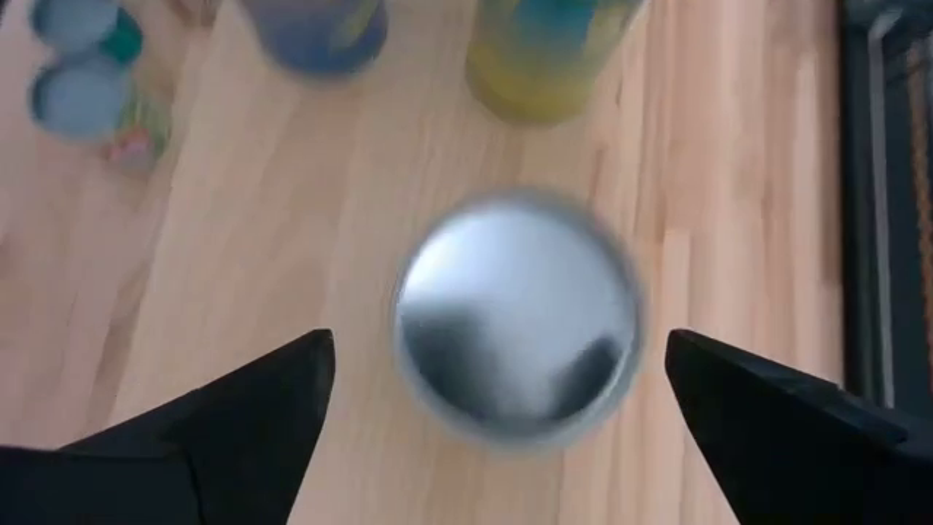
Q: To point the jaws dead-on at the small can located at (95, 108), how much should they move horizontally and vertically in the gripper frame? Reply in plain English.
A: Aiming the tool tip at the small can located at (95, 108) without moving forward requires 10.4 in left and 1.7 in up.
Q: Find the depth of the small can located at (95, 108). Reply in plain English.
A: Measured from the camera, the small can located at (95, 108) is 12.7 in away.
